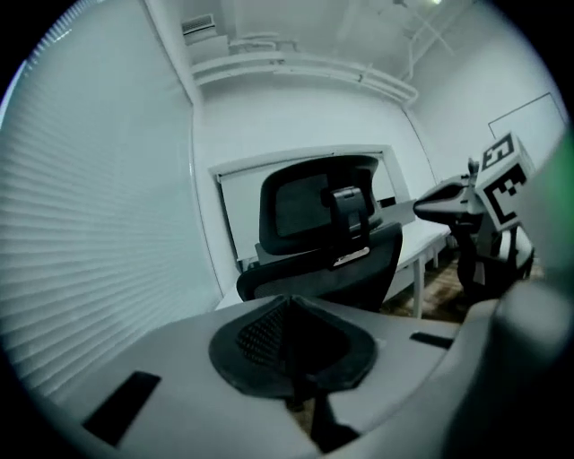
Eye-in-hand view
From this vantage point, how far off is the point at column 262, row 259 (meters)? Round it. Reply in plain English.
The z-distance from the camera to the point at column 262, row 259 is 1.07 m.
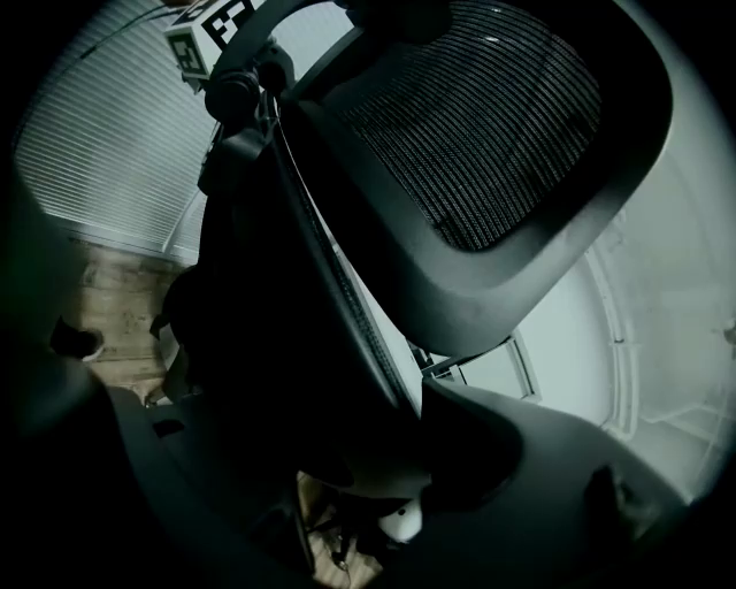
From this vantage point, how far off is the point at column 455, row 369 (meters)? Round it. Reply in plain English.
The z-distance from the camera to the point at column 455, row 369 is 1.68 m.
